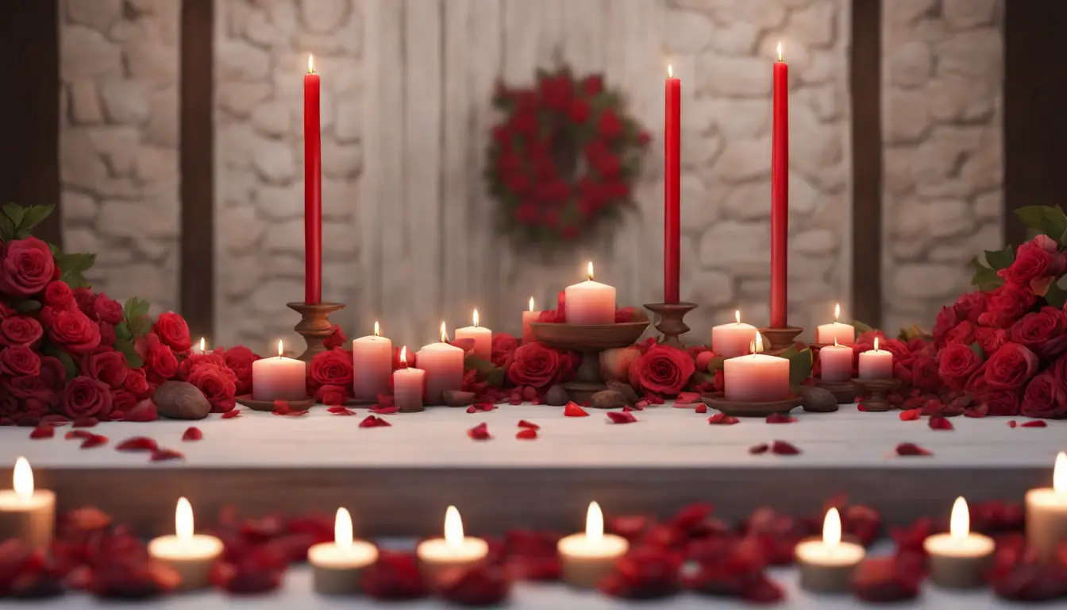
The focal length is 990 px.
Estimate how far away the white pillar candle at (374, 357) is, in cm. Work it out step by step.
Opposite edges: (375, 323), (374, 403)
Real size ≈ 12.6 cm
Size in pixels = sqrt((375 - 374)^2 + (403 - 323)^2) = 80 px
Distance = focal length * real size / size in pixels = 990 * 12.6 / 80 = 155.9 cm
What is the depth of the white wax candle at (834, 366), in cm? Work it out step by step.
Opposite edges: (836, 344), (836, 382)
Real size ≈ 6.1 cm
Size in pixels = 382 - 344 = 38 px
Distance = focal length * real size / size in pixels = 990 * 6.1 / 38 = 158.9 cm
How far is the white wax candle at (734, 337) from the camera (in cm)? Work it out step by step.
Opposite edges: (735, 310), (735, 356)
Real size ≈ 7.7 cm
Size in pixels = 356 - 310 = 46 px
Distance = focal length * real size / size in pixels = 990 * 7.7 / 46 = 165.7 cm
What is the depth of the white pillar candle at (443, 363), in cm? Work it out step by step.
Opposite edges: (442, 321), (459, 390)
Real size ≈ 11.1 cm
Size in pixels = sqrt((459 - 442)^2 + (390 - 321)^2) = 71 px
Distance = focal length * real size / size in pixels = 990 * 11.1 / 71 = 154.8 cm
